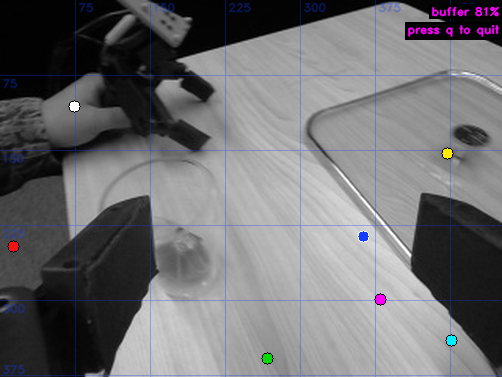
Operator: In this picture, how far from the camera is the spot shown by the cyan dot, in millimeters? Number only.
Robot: 226
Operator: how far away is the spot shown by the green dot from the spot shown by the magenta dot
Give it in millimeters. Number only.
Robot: 92
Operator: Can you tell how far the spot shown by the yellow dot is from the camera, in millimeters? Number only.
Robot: 344
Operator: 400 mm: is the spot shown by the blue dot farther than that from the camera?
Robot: no
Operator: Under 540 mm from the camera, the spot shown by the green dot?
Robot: yes
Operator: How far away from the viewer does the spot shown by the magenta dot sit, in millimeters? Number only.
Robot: 248
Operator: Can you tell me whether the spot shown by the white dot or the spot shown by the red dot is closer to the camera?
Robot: spot shown by the white dot
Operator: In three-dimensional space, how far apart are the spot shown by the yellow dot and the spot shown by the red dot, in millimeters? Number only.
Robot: 1268
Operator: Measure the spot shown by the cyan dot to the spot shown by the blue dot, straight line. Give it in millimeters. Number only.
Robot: 94
